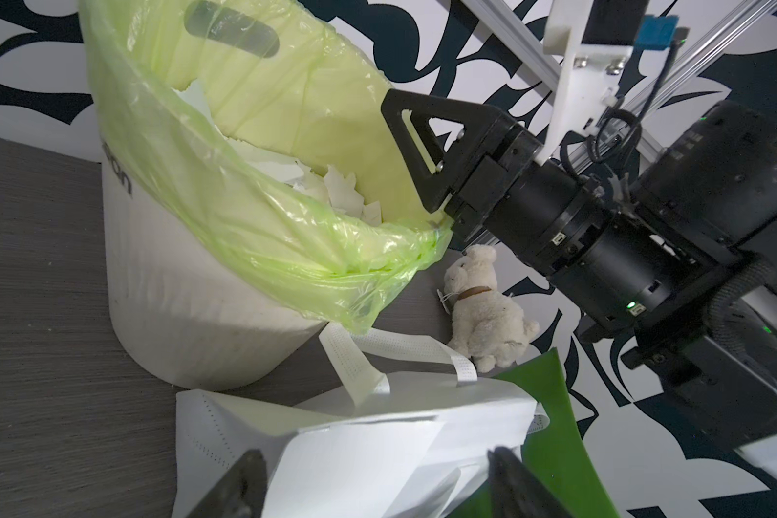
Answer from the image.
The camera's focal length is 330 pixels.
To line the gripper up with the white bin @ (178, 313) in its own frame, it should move 13.8 centimetres to the left and 3.6 centimetres down.
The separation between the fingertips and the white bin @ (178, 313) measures 19.7 centimetres.
